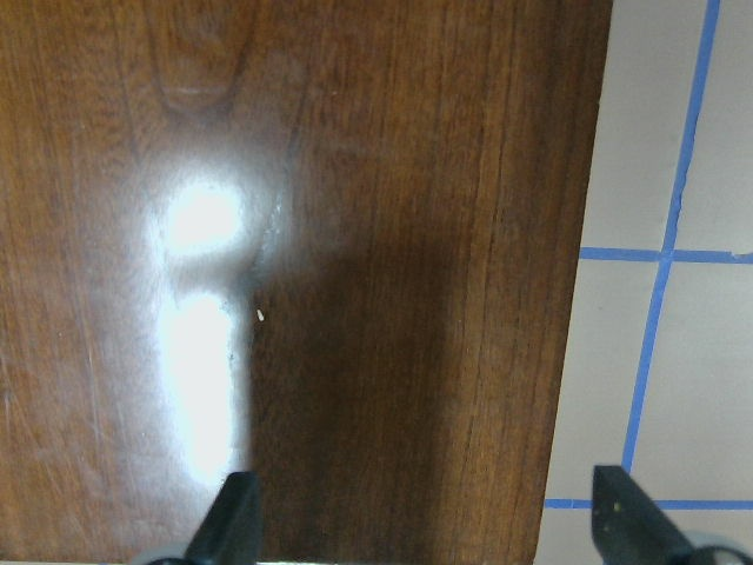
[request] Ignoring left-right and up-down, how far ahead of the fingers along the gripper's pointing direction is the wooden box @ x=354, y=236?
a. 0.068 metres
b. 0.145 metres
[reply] a
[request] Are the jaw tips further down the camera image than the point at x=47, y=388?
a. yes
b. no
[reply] a
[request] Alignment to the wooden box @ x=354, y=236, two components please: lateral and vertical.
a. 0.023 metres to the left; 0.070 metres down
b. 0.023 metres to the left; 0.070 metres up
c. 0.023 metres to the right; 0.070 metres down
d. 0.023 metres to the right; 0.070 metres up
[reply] b
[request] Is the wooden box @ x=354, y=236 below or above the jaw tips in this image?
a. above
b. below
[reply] a
